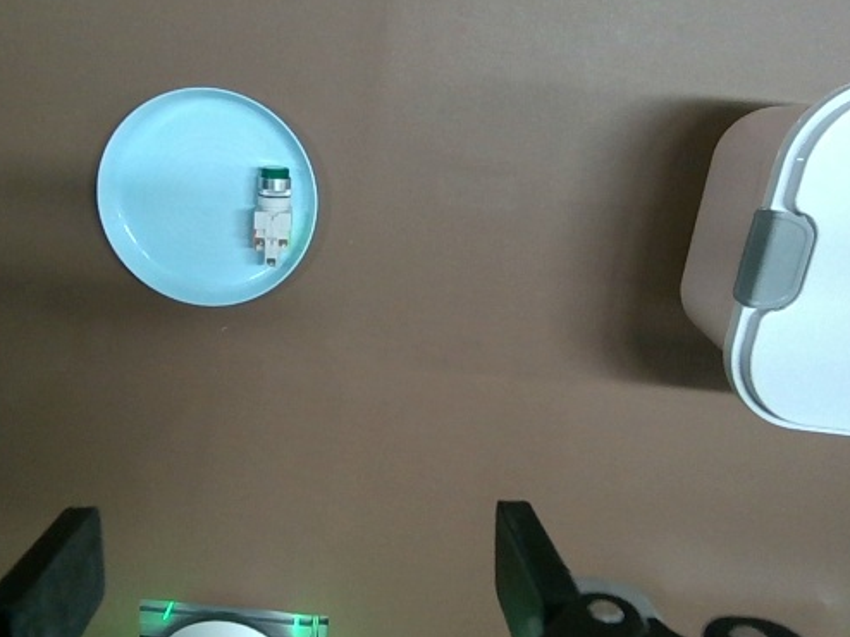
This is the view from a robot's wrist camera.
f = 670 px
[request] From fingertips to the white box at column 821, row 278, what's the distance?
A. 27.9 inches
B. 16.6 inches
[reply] B.
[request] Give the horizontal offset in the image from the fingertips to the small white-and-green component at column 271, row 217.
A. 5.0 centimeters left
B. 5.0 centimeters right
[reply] A.
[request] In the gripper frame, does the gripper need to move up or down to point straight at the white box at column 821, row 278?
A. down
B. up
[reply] B.
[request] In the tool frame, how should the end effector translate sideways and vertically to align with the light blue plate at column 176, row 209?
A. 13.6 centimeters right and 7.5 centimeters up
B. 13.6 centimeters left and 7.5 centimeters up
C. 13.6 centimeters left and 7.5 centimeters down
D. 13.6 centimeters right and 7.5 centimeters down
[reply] B.
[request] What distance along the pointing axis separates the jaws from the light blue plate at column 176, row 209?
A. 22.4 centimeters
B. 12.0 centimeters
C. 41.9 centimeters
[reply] C.
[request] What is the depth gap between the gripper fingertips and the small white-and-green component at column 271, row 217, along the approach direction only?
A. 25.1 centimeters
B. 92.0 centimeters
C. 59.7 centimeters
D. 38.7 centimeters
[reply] D.
